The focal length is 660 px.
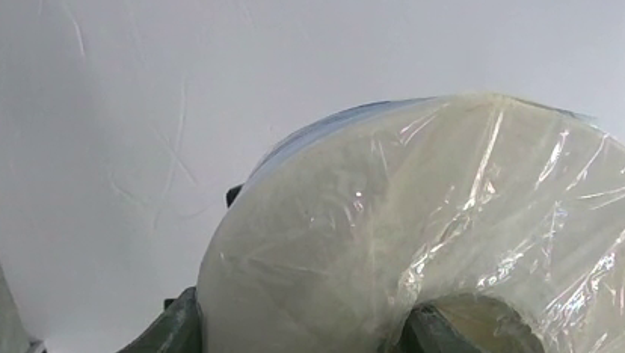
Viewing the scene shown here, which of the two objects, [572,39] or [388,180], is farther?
[572,39]

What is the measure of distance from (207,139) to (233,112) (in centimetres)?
4.8

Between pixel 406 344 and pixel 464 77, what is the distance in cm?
80.7

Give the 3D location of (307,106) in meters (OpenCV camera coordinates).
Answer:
(-0.007, -0.090, 0.862)

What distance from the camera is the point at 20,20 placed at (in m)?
0.80

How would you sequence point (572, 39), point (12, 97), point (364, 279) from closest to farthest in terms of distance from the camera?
point (364, 279)
point (12, 97)
point (572, 39)

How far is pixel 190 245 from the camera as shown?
2.806 ft

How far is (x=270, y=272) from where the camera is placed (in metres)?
0.12

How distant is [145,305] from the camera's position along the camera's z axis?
855mm

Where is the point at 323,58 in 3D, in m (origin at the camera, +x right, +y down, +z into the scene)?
(0.015, -0.152, 0.859)

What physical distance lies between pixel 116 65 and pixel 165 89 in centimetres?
6.5

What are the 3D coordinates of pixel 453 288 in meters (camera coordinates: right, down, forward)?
(0.027, 0.022, 0.125)

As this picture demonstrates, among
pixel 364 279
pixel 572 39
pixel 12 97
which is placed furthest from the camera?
pixel 572 39

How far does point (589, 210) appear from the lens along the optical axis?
0.13 m

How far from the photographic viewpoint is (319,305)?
12.2cm

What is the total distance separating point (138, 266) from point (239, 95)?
25.7 centimetres

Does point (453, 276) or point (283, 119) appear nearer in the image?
point (453, 276)

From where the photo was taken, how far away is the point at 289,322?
122 mm

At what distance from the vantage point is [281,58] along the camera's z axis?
0.85 m

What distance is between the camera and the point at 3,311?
754 millimetres

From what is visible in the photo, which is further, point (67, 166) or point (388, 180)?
point (67, 166)

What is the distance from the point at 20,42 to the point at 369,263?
0.79 meters
